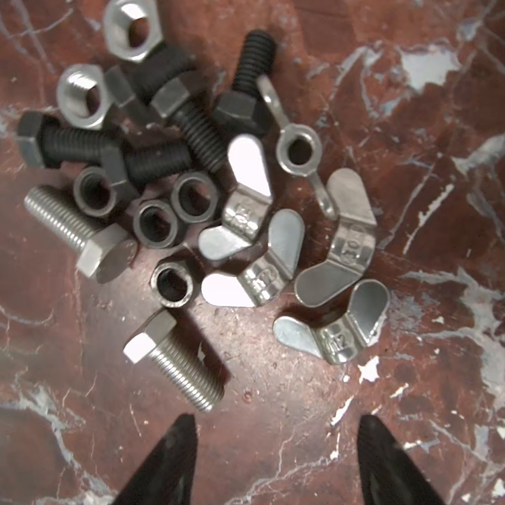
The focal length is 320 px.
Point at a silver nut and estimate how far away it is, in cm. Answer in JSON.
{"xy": [132, 5], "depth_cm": 12.6}
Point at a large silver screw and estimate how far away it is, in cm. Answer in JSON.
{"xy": [104, 246], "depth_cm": 13.3}
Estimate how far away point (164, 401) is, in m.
0.169
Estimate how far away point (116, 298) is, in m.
0.162
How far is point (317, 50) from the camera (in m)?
0.129
